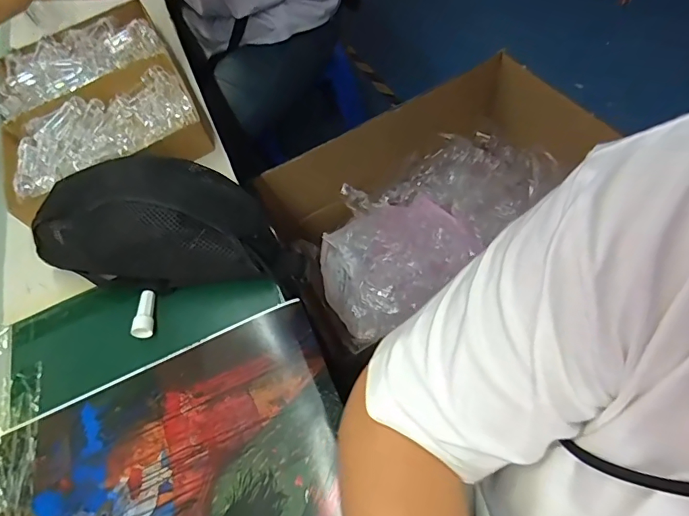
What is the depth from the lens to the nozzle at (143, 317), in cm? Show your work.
Edge pixels: (150, 290), (140, 339)
Physical span parallel to the image plane ≈ 5.4 cm
Apparent span = √((150 − 140)² + (339 − 290)²) = 50 px
Focal length ≈ 450 px
Distance = focal length × physical span / apparent span = 450 × 5.4 / 50 = 48.6 cm
